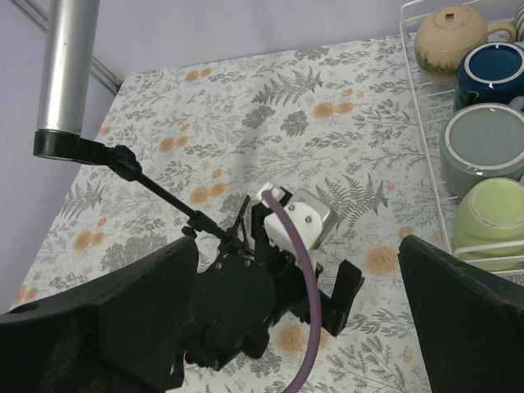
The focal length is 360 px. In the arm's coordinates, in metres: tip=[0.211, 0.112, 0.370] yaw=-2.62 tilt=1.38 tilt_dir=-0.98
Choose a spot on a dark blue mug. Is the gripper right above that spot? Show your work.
Dark blue mug: at (494, 69)
Where the gripper would land: (395, 342)
Offset right in the image ≈ 0.175 m
Offset up in the image ≈ 0.298 m
Image right, in the arm's axes = (cos(yaw), sin(yaw)) = (cos(-2.62), sin(-2.62)) = (-0.867, -0.498)
Image up, in the arm's axes = (-sin(yaw), cos(yaw)) = (0.498, -0.867)
Move = offset right × image right + offset up × image up = 0.175 × (-0.867, -0.498) + 0.298 × (0.498, -0.867) = (-0.003, -0.346) m
New position = tip + move = (0.211, 0.112) + (-0.003, -0.346) = (0.208, -0.234) m
Distance to move = √((-0.003)² + (-0.346)²) = 0.346 m
Lined up (within 0.02 m)? 0.346 ≥ 0.02, so no
